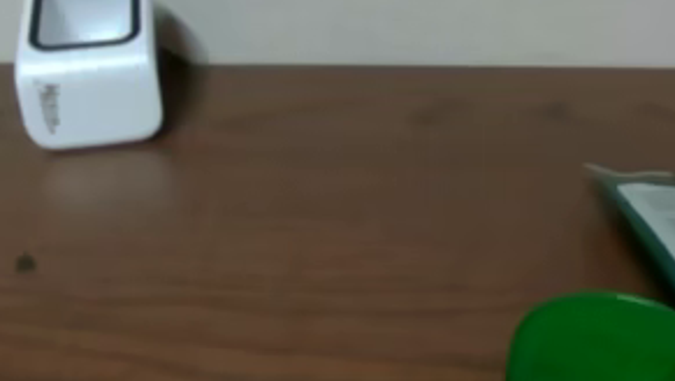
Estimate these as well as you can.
[request] The surface at (335, 26) from the surface at (534, 180), distance, in millimetres?
[reply] 224 millimeters
[request] what is distance of the surface at (149, 70) to the camera
Give it in millimetres.
[reply] 490 millimeters
[request] Camera distance of the surface at (335, 87), in millimetres?
[reply] 583 millimeters
[request] Distance, the surface at (28, 245) to the surface at (149, 70), in millimetres?
[reply] 134 millimeters
